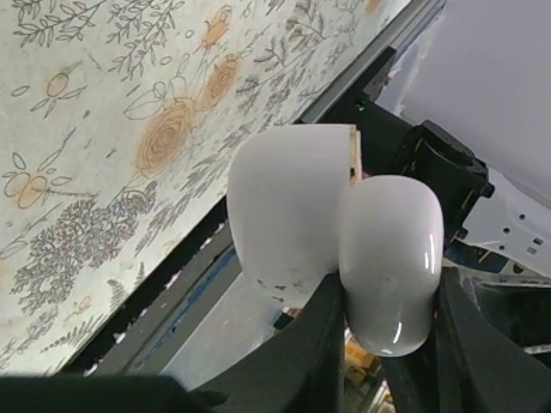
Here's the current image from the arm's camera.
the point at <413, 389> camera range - 17.8 centimeters.
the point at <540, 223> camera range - 50.9 centimeters.
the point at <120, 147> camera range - 26.4 centimeters.
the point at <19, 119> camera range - 20.2 centimeters.
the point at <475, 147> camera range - 90.8 centimeters.
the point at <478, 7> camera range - 75.3 centimeters.
